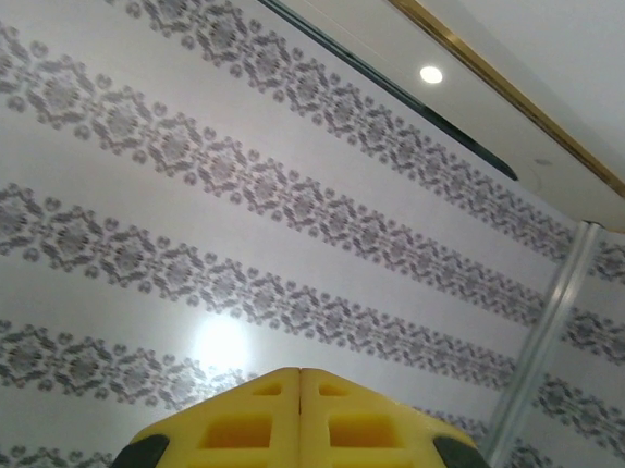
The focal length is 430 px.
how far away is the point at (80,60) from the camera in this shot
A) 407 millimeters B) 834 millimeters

A

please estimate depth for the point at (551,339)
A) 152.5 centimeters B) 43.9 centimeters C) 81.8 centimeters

C

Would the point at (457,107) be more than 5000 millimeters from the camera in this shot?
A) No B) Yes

A

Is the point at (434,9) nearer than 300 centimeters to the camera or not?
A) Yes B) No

A

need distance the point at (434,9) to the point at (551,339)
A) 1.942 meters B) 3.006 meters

A

